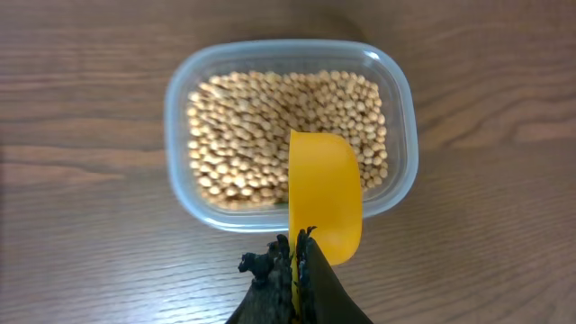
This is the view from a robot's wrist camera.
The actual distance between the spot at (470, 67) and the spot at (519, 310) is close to 237 mm.
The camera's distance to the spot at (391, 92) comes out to 202 mm.
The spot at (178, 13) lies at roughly 252 mm from the camera.
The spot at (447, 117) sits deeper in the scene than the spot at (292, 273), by 202 mm.
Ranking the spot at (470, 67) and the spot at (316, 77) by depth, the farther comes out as the spot at (470, 67).
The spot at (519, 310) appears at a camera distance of 274 mm.
